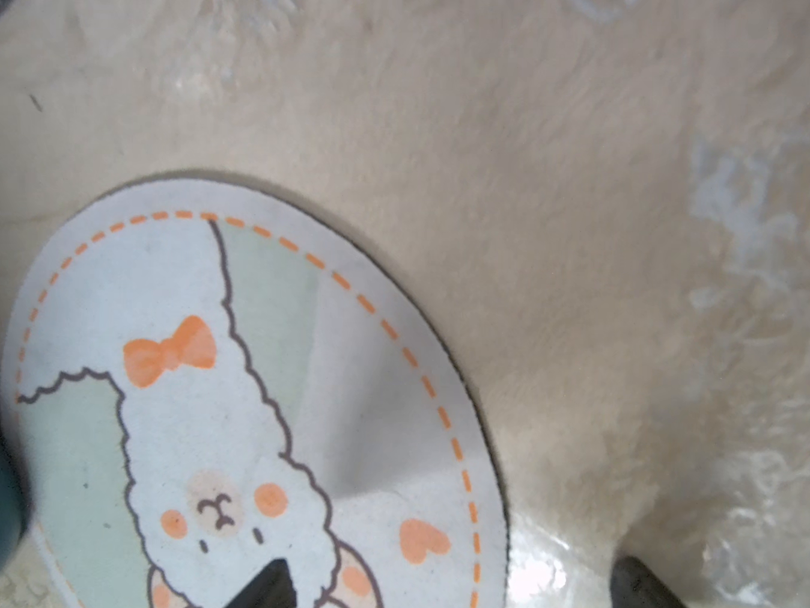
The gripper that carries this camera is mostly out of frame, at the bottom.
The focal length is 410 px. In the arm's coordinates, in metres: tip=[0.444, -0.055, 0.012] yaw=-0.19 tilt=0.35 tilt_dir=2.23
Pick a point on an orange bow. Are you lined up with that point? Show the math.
Orange bow: pixel (149, 356)
Spot straight below the gripper: (456, 583)
Offset right in the picture ≈ -0.087 m
Offset up in the picture ≈ 0.045 m
Picture right, in the arm's axes = (cos(yaw), sin(yaw)) = (cos(-0.19), sin(-0.19)) = (0.982, -0.189)
Picture up, in the arm's axes = (-sin(yaw), cos(yaw)) = (0.189, 0.982)
Move = offset right × picture right + offset up × picture up = -0.087 × (0.982, -0.189) + 0.045 × (0.189, 0.982) = (-0.077, 0.061) m
Goal = tip + move = (0.444, -0.055) + (-0.077, 0.061) = (0.367, 0.006) m
Distance to move = √((-0.077)² + 0.061²) = 0.098 m
Lined up (within 0.02 m)? 0.098 ≥ 0.02, so no
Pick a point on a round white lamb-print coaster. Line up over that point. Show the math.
Round white lamb-print coaster: pixel (241, 419)
Spot straight below the gripper: (456, 583)
Offset right in the picture ≈ -0.059 m
Offset up in the picture ≈ 0.031 m
Picture right, in the arm's axes = (cos(yaw), sin(yaw)) = (cos(-0.19), sin(-0.19)) = (0.982, -0.189)
Picture up, in the arm's axes = (-sin(yaw), cos(yaw)) = (0.189, 0.982)
Move = offset right × picture right + offset up × picture up = -0.059 × (0.982, -0.189) + 0.031 × (0.189, 0.982) = (-0.052, 0.042) m
Goal = tip + move = (0.444, -0.055) + (-0.052, 0.042) = (0.392, -0.013) m
Distance to move = √((-0.052)² + 0.042²) = 0.067 m
Lined up before the move (within 0.02 m)? 0.067 ≥ 0.02, so no
